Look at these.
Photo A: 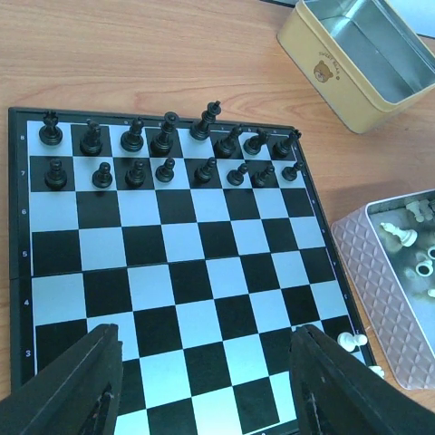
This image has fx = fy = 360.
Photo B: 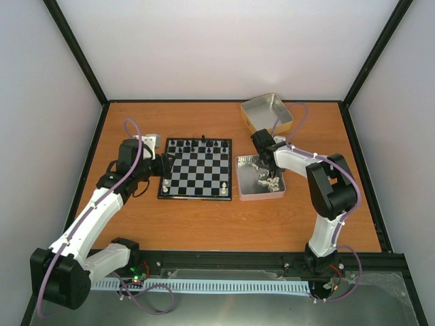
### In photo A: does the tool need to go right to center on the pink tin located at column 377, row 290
yes

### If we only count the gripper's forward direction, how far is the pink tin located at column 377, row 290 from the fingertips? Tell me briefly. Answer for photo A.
About 199 millimetres.

